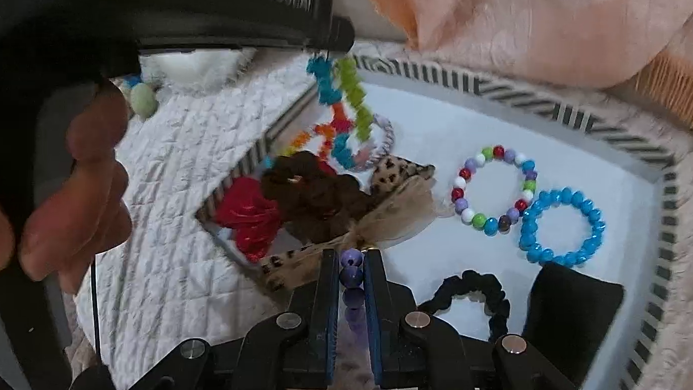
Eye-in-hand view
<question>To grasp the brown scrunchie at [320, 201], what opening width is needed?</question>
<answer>6.7 centimeters</answer>
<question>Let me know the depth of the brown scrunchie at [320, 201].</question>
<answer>20.6 centimeters</answer>
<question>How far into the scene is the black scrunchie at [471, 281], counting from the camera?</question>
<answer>16.9 centimeters</answer>
